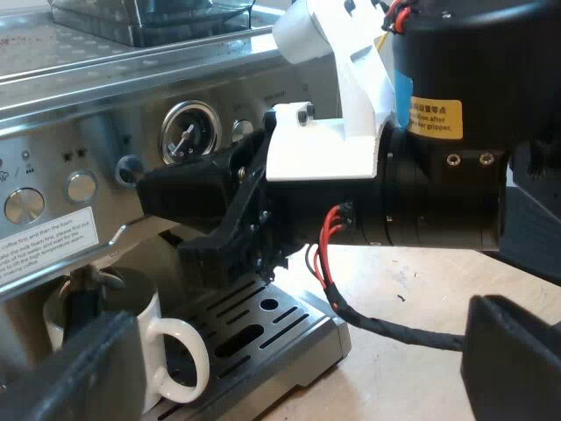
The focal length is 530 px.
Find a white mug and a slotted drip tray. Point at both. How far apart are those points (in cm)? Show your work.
White mug: pixel (138, 298), depth ~ 39.4 cm
Slotted drip tray: pixel (272, 342), depth ~ 49.0 cm
Gap across the image ~ 11.0 cm
Depth gap = 49.0 - 39.4 = 9.6 cm
Distance = sqrt(gap across the image**2 + depth gap**2) = sqrt(11.0**2 + 9.6**2) = 14.6 cm
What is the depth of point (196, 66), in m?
0.315
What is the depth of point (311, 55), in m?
0.241
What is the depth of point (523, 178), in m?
0.243
